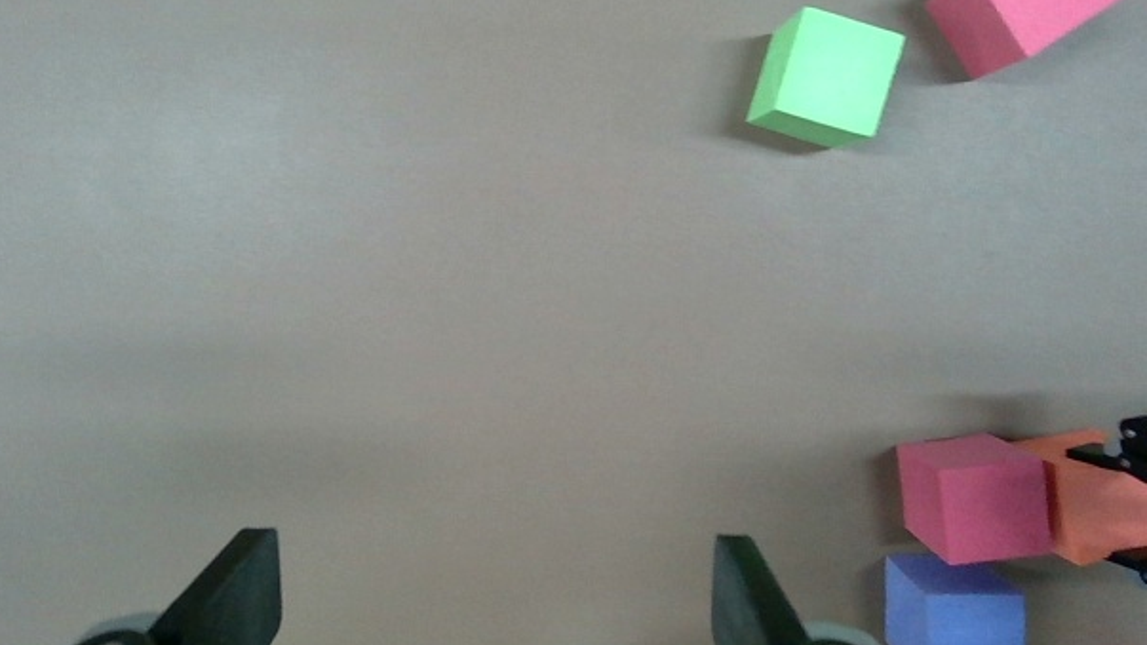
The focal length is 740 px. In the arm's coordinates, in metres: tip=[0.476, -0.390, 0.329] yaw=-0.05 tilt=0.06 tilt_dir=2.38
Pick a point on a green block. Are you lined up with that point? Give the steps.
Green block: pixel (828, 67)
Where the gripper would land: (551, 359)
Gap right in the image ≈ 0.165 m
Gap up in the image ≈ 0.174 m
Image right, in the arm's axes = (cos(yaw), sin(yaw)) = (cos(-0.05), sin(-0.05)) = (0.999, -0.050)
Image up, in the arm's axes = (-sin(yaw), cos(yaw)) = (0.050, 0.999)
Move = gap right × image right + gap up × image up = 0.165 × (0.999, -0.050) + 0.174 × (0.050, 0.999) = (0.174, 0.166) m
Goal = tip + move = (0.476, -0.390) + (0.174, 0.166) = (0.650, -0.224) m
Distance to move = √(0.174² + 0.166²) = 0.240 m
Lined up (within 0.02 m)? 0.240 ≥ 0.02, so no
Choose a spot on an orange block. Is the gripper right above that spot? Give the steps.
Orange block: pixel (1098, 505)
Where the gripper would land: (551, 359)
Gap right in the image ≈ 0.314 m
Gap up in the image ≈ -0.079 m
Image right, in the arm's axes = (cos(yaw), sin(yaw)) = (cos(-0.05), sin(-0.05)) = (0.999, -0.050)
Image up, in the arm's axes = (-sin(yaw), cos(yaw)) = (0.050, 0.999)
Move = gap right × image right + gap up × image up = 0.314 × (0.999, -0.050) + (-0.079) × (0.050, 0.999) = (0.310, -0.095) m
Goal = tip + move = (0.476, -0.390) + (0.310, -0.095) = (0.786, -0.485) m
Distance to move = √(0.310² + (-0.095)²) = 0.324 m
Lined up (within 0.02 m)? 0.324 ≥ 0.02, so no
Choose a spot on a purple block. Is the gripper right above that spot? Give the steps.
Purple block: pixel (953, 619)
Where the gripper would land: (551, 359)
Gap right in the image ≈ 0.241 m
Gap up in the image ≈ -0.154 m
Image right, in the arm's axes = (cos(yaw), sin(yaw)) = (cos(-0.05), sin(-0.05)) = (0.999, -0.050)
Image up, in the arm's axes = (-sin(yaw), cos(yaw)) = (0.050, 0.999)
Move = gap right × image right + gap up × image up = 0.241 × (0.999, -0.050) + (-0.154) × (0.050, 0.999) = (0.233, -0.166) m
Goal = tip + move = (0.476, -0.390) + (0.233, -0.166) = (0.709, -0.556) m
Distance to move = √(0.233² + (-0.166)²) = 0.286 m
Lined up (within 0.02 m)? 0.286 ≥ 0.02, so no
